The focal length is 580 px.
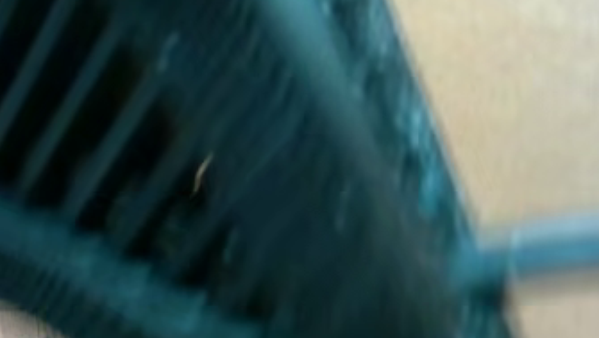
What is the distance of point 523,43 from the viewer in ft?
1.835

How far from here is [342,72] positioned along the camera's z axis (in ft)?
0.128

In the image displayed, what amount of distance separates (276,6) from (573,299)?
56.0 cm

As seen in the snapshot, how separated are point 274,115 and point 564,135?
1.778 feet

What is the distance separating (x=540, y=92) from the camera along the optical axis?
0.545 m

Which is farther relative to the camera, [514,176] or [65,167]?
[514,176]

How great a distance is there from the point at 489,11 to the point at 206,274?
24.04 inches

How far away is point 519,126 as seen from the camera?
56.7cm

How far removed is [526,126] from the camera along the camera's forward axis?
0.561 metres

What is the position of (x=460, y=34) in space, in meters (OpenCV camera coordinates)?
(0.176, -0.146, 0.632)

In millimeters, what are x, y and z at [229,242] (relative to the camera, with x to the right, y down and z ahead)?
(-5, 6, 44)

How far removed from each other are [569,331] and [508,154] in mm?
175

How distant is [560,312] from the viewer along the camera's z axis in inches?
21.04

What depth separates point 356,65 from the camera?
0.041m

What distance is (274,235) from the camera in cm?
4.1

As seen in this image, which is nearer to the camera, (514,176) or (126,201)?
(126,201)

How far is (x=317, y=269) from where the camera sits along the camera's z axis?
41 mm

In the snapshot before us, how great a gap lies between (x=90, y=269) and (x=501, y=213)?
58.9 centimetres

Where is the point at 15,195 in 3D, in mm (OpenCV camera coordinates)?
(-25, 2, 50)
